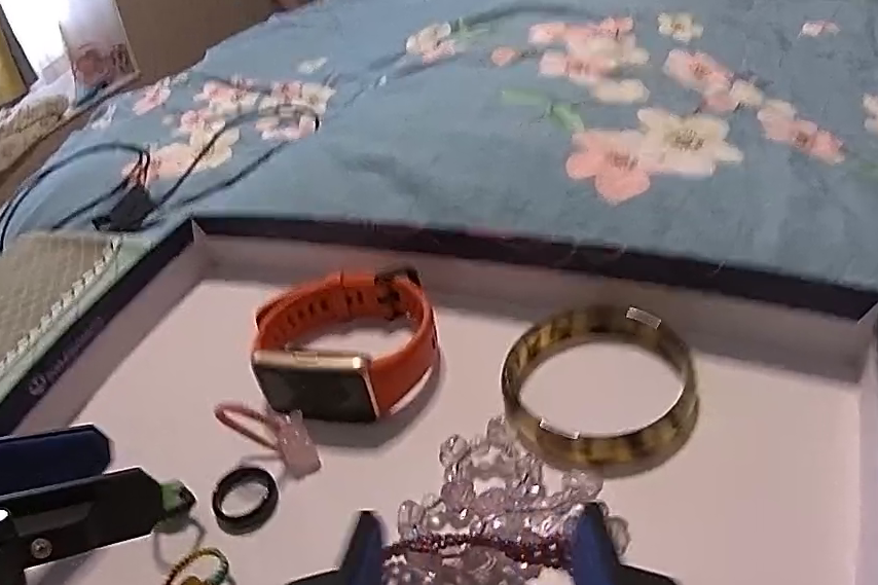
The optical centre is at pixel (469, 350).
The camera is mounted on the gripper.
**Roughly where is the orange-strapped watch relative to the camera, in millimetres? Use x right, y up, z forward for the axes and give x, y, z.**
(-47, -5, 197)

